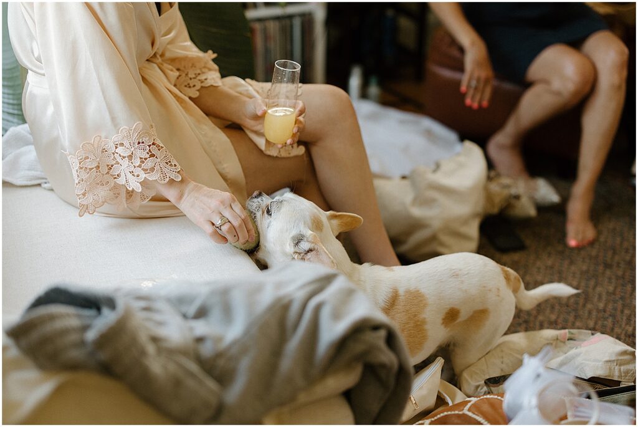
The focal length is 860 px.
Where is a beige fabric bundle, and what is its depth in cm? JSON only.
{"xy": [435, 206], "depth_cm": 192.1}
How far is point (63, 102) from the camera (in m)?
1.381
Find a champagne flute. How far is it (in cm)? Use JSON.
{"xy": [282, 102], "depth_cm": 147.1}
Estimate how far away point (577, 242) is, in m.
2.080
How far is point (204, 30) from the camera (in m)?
1.970
